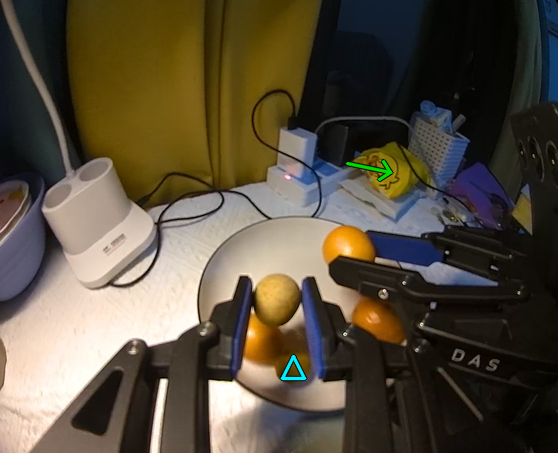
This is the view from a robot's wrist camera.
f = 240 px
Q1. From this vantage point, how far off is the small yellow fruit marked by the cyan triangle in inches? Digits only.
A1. 5.1

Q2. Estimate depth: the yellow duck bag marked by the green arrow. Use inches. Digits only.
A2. 11.8

